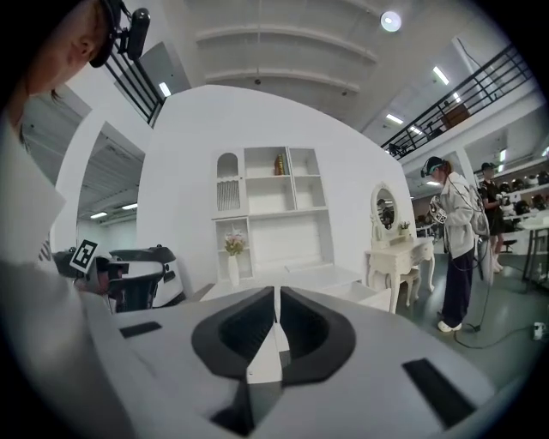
Is pixel (346, 281) more distant from the camera than 0.3 meters?
1. Yes
2. No
1
Tell me how far into the scene pixel (378, 253) sits, measured from the camera.
1. 2.3 meters
2. 4.5 meters
3. 1.2 meters
3
Which lies at the greater depth: pixel (168, 299) or pixel (267, 169)?
1. pixel (168, 299)
2. pixel (267, 169)
2
Am I right that pixel (179, 167) is closer to the camera than pixel (348, 187), or not?
1. No
2. Yes
2
I want to know how far pixel (162, 229) is from the camera.
1. 0.5 meters
2. 0.3 meters
3. 1.1 meters
3
How far do you reckon pixel (378, 253) is from pixel (348, 187)?
1. 0.9 meters
2. 0.6 meters
1
